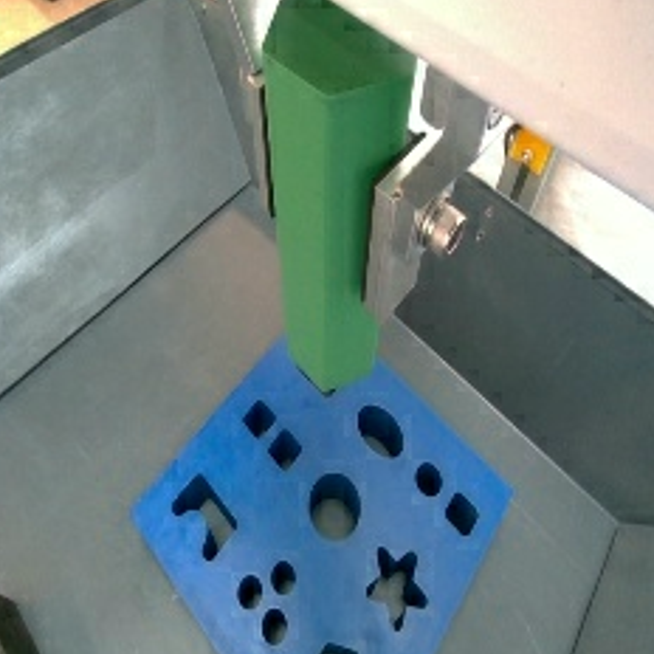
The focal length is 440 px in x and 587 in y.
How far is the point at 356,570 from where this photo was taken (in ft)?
1.128

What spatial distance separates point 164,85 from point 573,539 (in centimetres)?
57.7

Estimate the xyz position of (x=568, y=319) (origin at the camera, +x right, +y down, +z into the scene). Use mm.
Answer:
(207, -5, 382)

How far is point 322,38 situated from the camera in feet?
0.348

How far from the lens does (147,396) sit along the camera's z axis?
45.6 cm

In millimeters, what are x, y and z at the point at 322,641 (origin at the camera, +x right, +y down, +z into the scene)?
(-3, 173, 322)

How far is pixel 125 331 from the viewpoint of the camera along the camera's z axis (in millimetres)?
490

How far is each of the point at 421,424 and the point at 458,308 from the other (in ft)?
0.353

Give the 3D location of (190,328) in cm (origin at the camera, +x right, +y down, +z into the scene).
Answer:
(-15.5, 0.1, 49.4)

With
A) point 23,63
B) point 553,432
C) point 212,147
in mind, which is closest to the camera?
point 553,432

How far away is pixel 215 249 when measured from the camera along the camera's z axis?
0.546m

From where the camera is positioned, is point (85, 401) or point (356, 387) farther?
point (85, 401)

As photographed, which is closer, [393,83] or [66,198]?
[393,83]

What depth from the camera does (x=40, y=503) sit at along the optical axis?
1.327ft

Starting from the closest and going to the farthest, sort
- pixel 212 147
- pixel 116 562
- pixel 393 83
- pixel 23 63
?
pixel 393 83 → pixel 116 562 → pixel 23 63 → pixel 212 147

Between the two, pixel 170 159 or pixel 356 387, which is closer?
pixel 356 387

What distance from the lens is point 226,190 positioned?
0.580 m

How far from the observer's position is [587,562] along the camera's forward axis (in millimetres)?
402

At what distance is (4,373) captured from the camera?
0.447 metres

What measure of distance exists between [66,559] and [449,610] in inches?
13.00

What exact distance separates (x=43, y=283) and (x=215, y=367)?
0.655 ft

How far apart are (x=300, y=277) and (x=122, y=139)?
45.9cm

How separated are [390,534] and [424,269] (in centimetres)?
20.8
